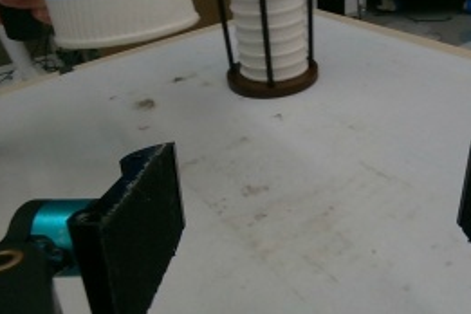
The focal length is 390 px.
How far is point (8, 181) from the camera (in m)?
0.342
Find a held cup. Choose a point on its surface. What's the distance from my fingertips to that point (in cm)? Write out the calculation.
Where the fingertips would meet: at (321, 210), depth ≈ 11.2 cm
Held cup: at (121, 6), depth ≈ 18.5 cm
Forward = object depth - fingertip depth = 18.5 - 11.2 = 7.3 cm
Right of the fingertips ≈ -8.9 cm
Down from the fingertips ≈ -9.3 cm
Distance = √(forward² + right² + down²) = √(7.3² + (-8.9)² + (-9.3)²) = 14.8 cm
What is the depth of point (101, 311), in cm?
7.4
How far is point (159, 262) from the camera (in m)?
0.094
